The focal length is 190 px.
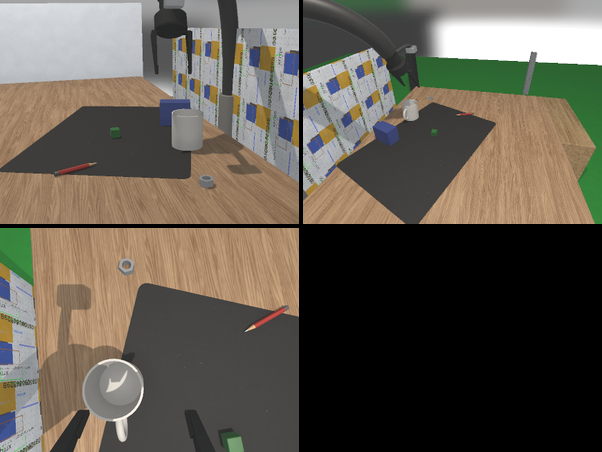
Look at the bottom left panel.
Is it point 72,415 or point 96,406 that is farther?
point 72,415

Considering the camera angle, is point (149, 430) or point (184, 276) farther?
point (184, 276)

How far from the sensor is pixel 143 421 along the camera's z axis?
31.4 centimetres

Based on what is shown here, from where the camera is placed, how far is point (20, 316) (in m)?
0.623

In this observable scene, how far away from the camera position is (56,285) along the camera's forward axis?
1.129 feet

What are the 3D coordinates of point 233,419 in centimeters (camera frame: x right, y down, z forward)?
(14.3, 13.6, 31.9)

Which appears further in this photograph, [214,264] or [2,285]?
[2,285]

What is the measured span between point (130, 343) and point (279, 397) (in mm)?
278

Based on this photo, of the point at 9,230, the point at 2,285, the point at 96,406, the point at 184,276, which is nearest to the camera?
the point at 96,406

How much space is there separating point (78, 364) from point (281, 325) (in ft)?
1.231

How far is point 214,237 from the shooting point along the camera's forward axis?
14.50 inches

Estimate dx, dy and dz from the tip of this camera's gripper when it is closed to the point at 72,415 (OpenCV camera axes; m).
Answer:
(-0.120, 0.072, 0.170)

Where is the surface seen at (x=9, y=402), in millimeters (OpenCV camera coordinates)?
(-391, 175, 520)

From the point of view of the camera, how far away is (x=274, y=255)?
0.367m

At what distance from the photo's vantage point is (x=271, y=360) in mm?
336

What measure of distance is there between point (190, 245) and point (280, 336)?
0.793ft

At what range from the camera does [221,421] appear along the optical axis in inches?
12.53

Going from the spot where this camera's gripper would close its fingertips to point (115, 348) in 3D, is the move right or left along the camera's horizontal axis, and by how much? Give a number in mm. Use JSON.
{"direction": "left", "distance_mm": 51}

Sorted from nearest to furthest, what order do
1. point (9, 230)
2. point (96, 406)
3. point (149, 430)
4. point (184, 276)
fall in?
point (96, 406) < point (149, 430) < point (184, 276) < point (9, 230)

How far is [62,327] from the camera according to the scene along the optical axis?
333 mm

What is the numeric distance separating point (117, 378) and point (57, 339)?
5.07 inches

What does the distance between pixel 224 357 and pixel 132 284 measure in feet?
0.703

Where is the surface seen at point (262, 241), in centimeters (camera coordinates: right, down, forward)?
(22.4, -19.7, 37.0)

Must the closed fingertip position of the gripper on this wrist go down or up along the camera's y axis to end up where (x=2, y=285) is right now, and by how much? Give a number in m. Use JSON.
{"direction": "up", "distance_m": 0.218}

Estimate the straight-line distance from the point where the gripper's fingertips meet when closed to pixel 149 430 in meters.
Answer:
0.196

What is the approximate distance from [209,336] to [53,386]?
28.7 centimetres

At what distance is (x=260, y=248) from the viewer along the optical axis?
1.207 ft
